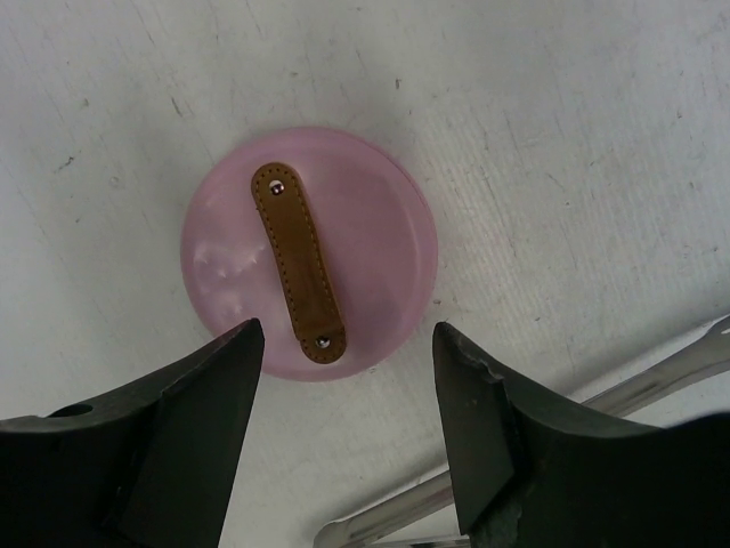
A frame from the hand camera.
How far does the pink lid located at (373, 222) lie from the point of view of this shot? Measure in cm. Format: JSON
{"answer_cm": 17.2}

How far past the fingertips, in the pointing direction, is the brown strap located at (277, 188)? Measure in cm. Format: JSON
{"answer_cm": 5.3}

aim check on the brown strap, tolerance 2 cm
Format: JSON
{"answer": false}

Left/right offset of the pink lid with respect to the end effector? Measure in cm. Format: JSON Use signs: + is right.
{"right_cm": 0.9}

